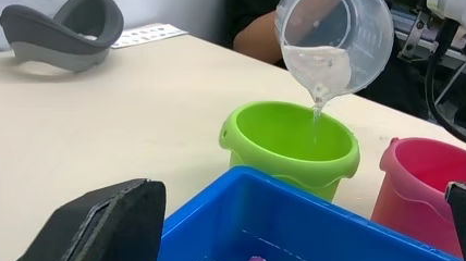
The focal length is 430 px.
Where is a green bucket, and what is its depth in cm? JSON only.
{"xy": [260, 135], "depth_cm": 41.3}
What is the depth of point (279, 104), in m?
0.420
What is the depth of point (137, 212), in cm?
7.9
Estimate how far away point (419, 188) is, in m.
0.305
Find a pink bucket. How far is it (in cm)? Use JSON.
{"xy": [420, 197], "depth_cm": 30.6}
